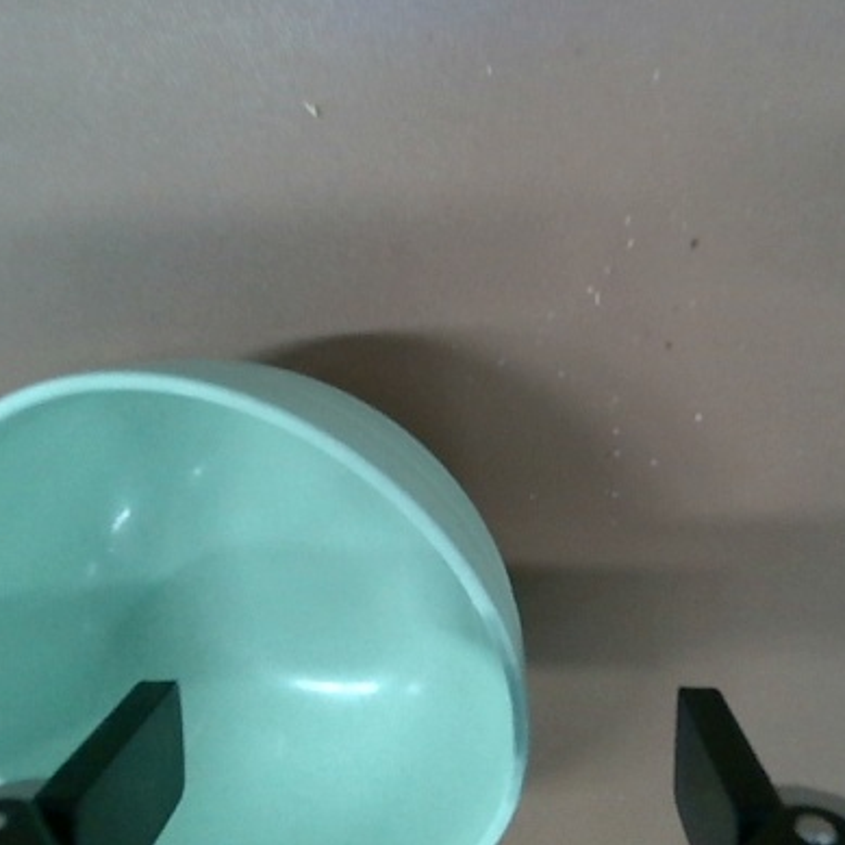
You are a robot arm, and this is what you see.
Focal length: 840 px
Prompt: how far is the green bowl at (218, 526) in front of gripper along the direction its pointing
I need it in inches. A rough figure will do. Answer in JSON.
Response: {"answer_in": 2}

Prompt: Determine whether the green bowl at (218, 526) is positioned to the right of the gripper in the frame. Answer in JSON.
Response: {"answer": false}

